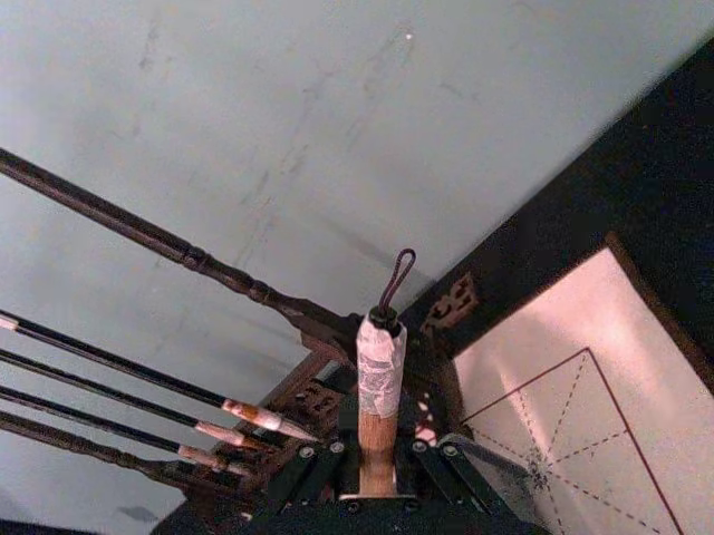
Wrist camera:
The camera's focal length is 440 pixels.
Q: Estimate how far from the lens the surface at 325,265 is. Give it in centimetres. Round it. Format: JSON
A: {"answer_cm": 41}
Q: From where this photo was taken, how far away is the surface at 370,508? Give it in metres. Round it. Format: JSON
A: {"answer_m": 0.11}
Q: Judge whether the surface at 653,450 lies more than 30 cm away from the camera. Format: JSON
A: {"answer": false}
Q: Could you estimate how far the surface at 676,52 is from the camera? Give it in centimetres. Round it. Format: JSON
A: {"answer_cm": 29}
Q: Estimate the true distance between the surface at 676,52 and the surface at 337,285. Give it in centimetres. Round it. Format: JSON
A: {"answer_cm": 31}
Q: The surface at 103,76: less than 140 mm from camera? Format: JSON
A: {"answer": false}
